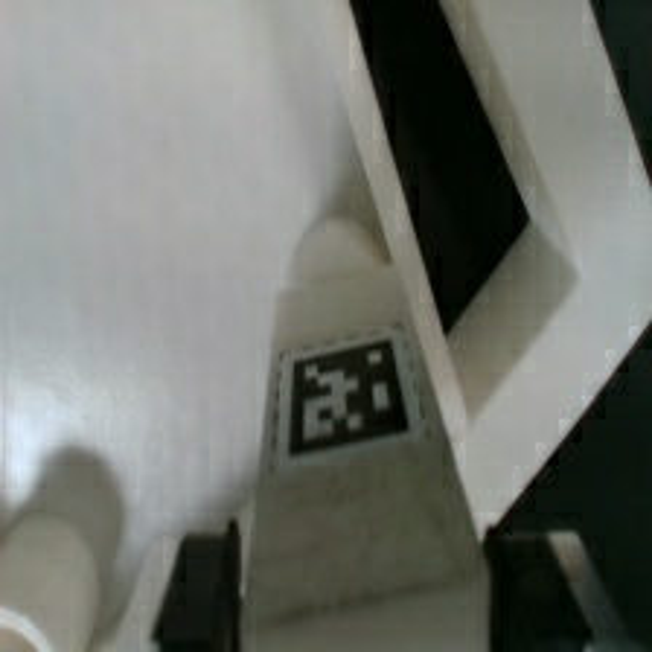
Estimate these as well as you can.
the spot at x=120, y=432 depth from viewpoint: 14.5 cm
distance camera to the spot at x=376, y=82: 12.9 cm
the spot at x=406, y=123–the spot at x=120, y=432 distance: 10.2 cm
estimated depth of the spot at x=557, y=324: 12.1 cm
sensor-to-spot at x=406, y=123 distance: 13.1 cm
